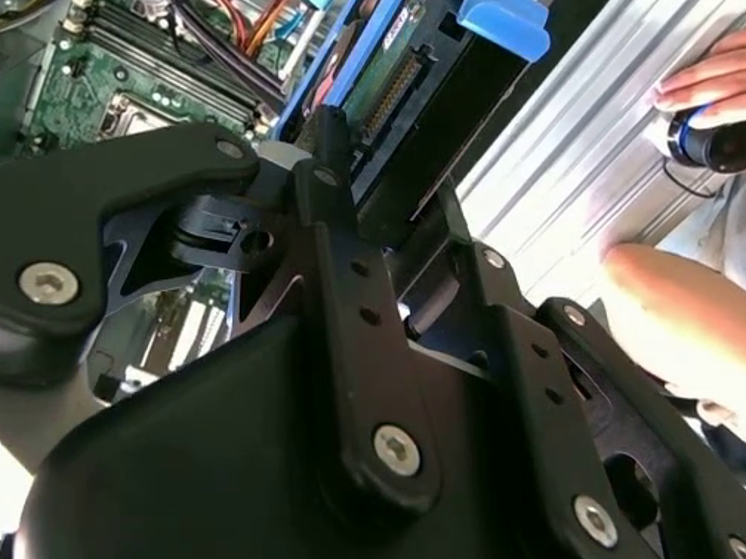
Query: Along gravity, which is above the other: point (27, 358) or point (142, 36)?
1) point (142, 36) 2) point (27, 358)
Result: 2
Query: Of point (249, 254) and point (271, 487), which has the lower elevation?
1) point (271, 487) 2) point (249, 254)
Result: 2
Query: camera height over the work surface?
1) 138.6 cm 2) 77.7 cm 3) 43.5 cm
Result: 3
